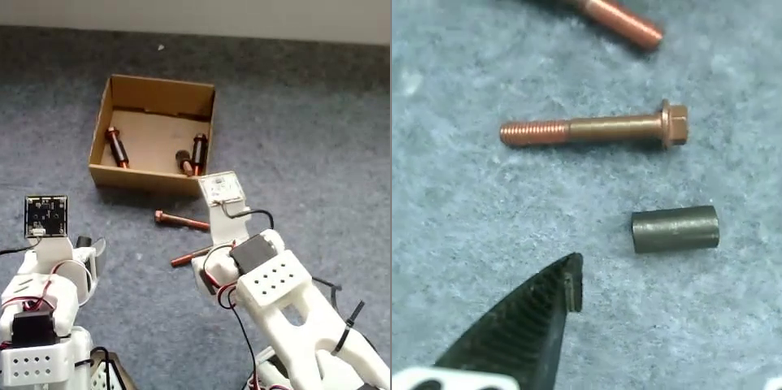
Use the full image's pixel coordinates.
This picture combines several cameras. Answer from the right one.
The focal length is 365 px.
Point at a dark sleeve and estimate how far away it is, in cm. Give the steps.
Position in the image: (676, 228)
Endpoints: (631, 233), (719, 225)
Span in the image = sqrt((719 - 631)**2 + (233 - 225)**2) = 88 px
Actual span ~ 3.4 cm
Depth = focal length * actual span / span in the image = 365 * 3.4 / 88 = 14.1 cm
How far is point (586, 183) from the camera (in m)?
0.157
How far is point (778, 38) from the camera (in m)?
0.139
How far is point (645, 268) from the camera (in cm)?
16.4
